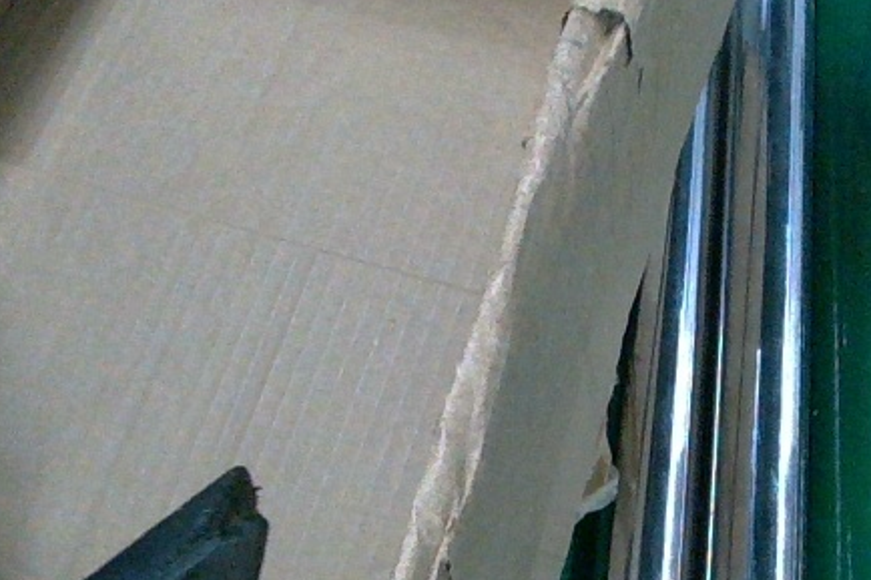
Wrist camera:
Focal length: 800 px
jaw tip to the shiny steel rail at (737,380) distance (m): 0.198
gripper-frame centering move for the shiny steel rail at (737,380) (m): 0.067 right, 0.093 down
